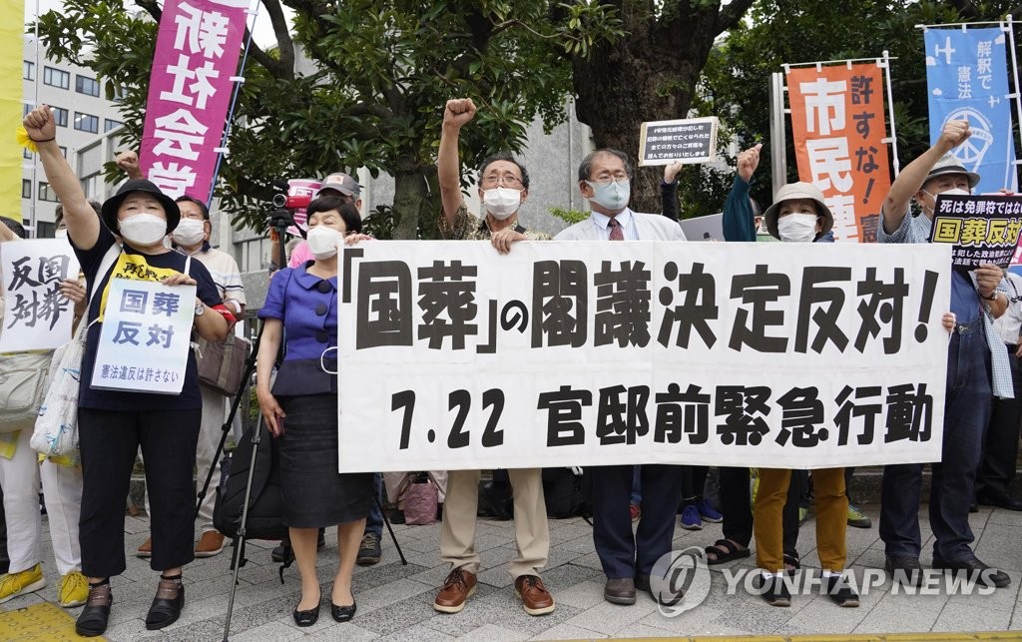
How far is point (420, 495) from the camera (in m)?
5.188
